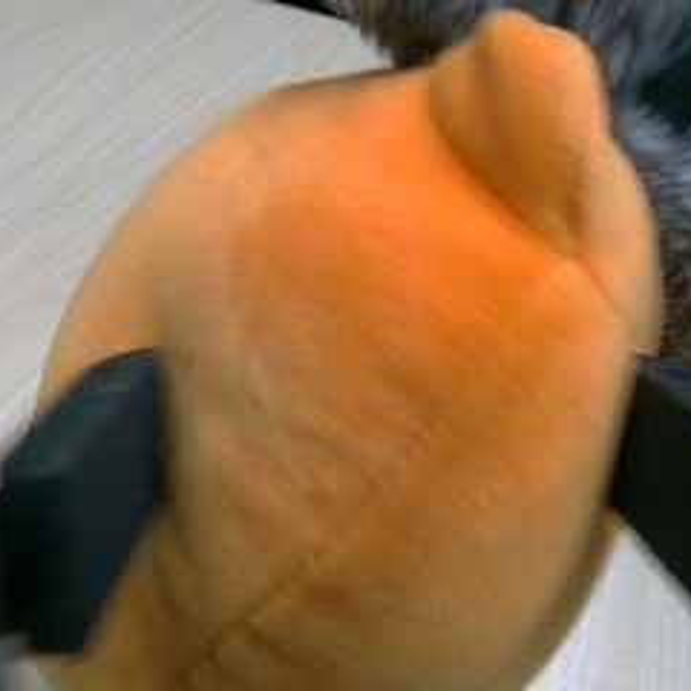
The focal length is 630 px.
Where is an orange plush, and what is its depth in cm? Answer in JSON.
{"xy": [378, 266], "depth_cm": 7.7}
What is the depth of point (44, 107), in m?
0.324
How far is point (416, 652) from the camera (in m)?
0.076
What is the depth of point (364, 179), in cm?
8.0
